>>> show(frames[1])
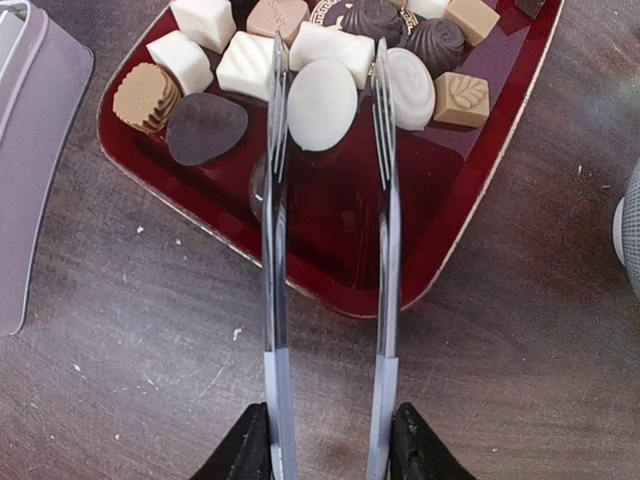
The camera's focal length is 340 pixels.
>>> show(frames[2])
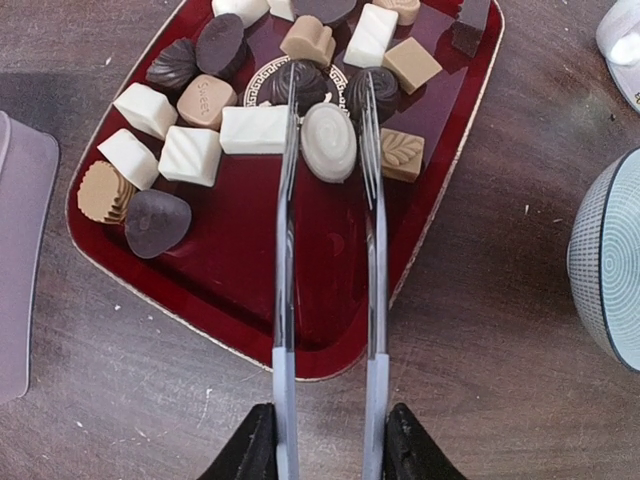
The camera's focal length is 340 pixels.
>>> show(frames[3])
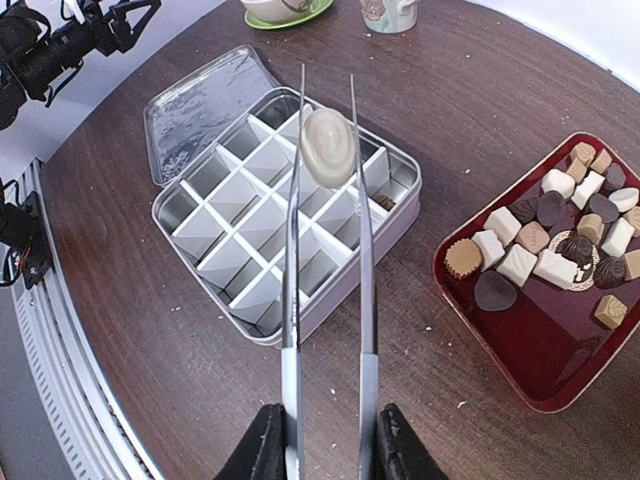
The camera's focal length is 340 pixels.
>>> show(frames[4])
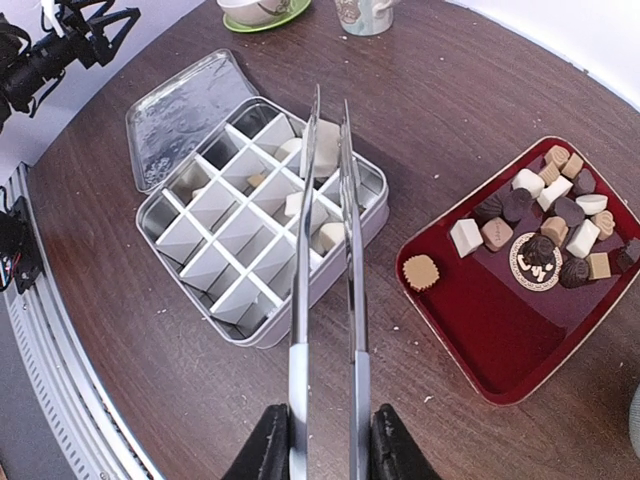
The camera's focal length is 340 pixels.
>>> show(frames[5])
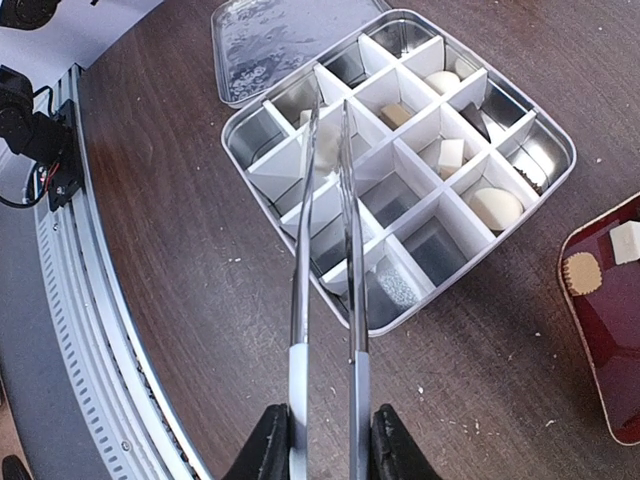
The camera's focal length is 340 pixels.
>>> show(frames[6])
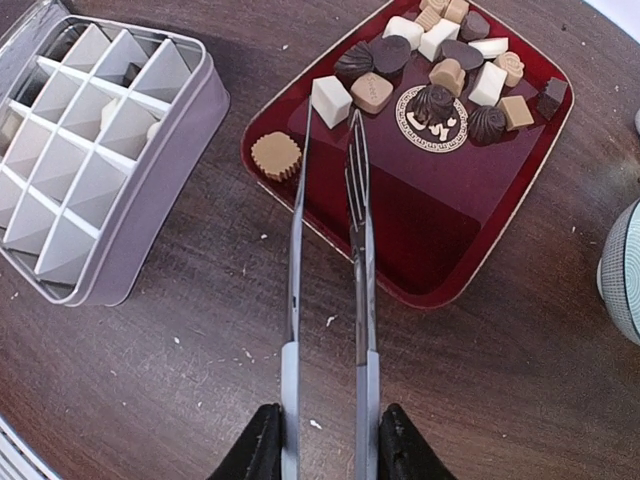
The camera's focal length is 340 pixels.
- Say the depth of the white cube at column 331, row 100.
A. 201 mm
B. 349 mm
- A. 201 mm
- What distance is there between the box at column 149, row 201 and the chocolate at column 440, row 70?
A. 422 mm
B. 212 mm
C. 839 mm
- B. 212 mm
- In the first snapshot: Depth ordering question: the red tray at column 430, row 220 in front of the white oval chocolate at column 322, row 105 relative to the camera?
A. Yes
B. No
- B. No
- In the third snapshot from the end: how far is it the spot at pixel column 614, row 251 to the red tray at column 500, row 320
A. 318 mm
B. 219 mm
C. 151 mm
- C. 151 mm
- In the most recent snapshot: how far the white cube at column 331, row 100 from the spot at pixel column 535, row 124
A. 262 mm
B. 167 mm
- B. 167 mm
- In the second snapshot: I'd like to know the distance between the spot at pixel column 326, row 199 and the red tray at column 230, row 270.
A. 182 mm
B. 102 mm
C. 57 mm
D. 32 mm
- C. 57 mm
